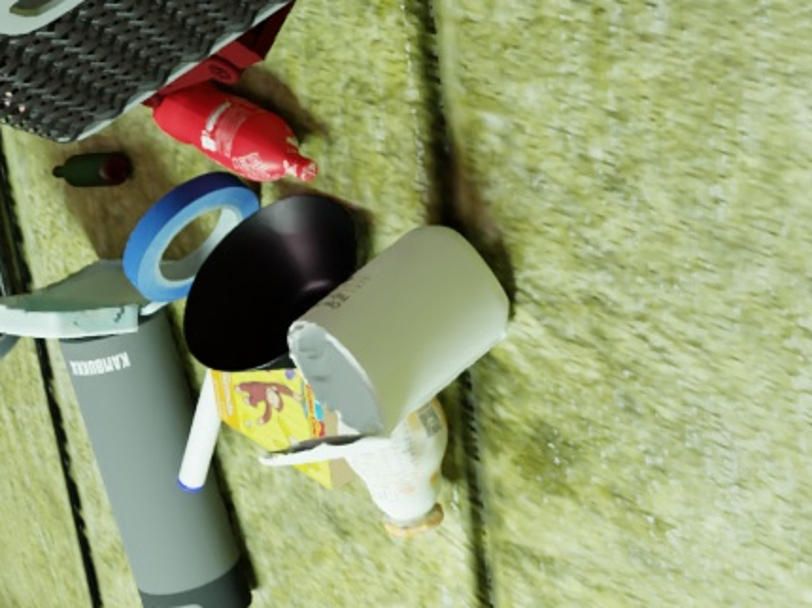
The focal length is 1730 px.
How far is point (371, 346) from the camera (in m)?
0.87
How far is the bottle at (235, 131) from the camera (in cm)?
104.9
